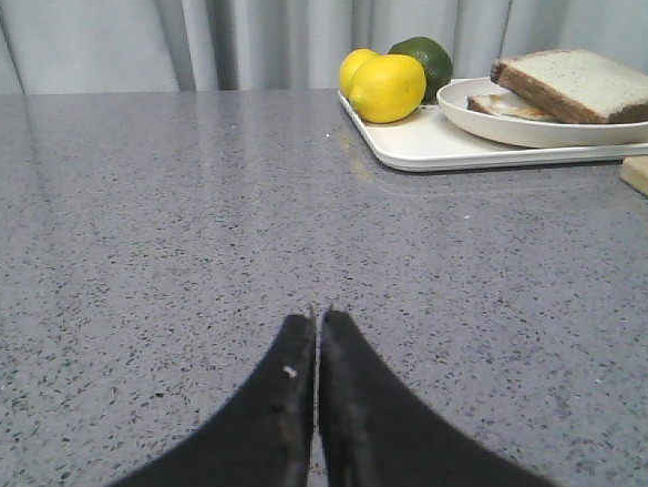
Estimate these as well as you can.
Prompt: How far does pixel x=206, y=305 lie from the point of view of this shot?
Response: Approximately 10.4 in

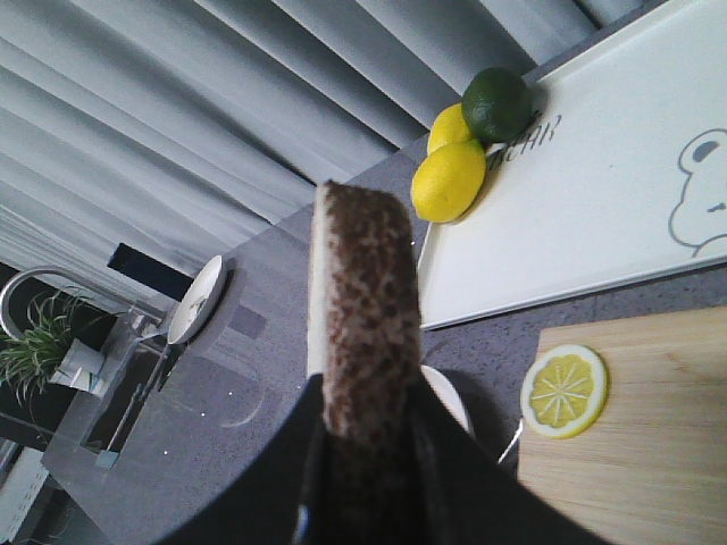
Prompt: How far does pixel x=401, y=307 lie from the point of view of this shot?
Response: Approximately 3.8 in

